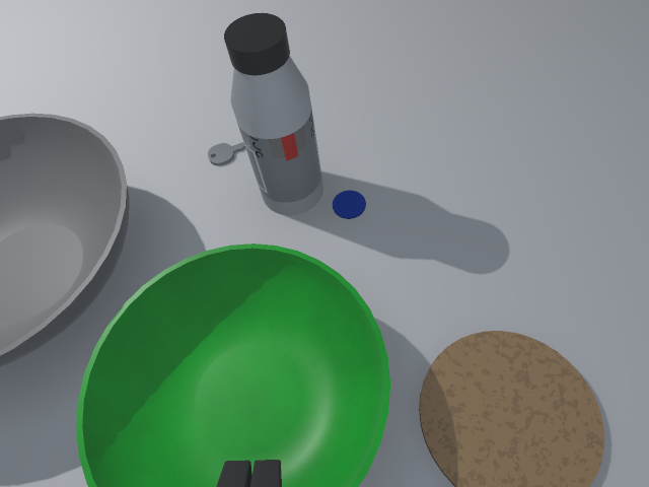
Query: Tell me the distance between the camera and the bowl at column 235, row 375. I need it in cm.
Result: 26.3 cm.
Query: Distance of the key at column 223, row 153 from the lens in cm?
Result: 35.2 cm.
Query: closer one? the coin at column 349, row 204 / the bottle at column 274, row 114
Result: The bottle.
Query: Hey, which is nearer the camera, pixel column 572, row 157 or the coaster at column 510, row 415?
Result: The coaster at column 510, row 415.
